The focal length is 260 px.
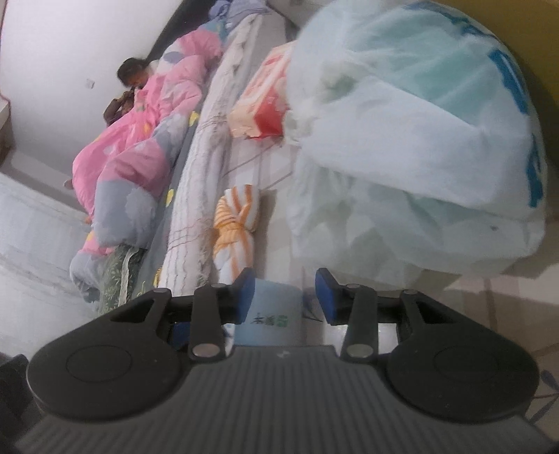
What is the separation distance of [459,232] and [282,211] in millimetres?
218

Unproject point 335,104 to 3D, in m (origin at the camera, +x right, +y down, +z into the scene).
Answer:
(0.024, -0.052, 0.117)

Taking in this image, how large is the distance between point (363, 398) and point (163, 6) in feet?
6.827

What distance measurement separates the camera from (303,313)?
0.721 ft

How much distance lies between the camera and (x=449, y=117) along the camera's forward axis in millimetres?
75

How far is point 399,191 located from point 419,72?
52 millimetres

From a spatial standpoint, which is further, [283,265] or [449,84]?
[283,265]

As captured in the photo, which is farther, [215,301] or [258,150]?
[258,150]

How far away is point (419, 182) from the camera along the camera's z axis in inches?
3.29

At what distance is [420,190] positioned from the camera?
3.28 inches

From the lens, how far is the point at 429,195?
8.1cm

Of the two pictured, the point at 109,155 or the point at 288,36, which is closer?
the point at 109,155

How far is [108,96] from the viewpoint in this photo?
181.9 cm

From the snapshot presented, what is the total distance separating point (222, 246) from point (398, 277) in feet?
0.678

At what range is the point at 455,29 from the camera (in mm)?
82

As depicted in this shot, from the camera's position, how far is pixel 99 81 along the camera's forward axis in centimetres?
165.7

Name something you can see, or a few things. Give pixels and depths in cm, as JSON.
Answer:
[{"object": "knotted orange-striped cloth", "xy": [234, 224], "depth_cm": 29.4}, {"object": "big tied white plastic bag", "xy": [402, 157], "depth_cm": 8.9}]

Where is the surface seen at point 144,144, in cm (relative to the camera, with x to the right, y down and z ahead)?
(-37.4, -18.3, 60.3)
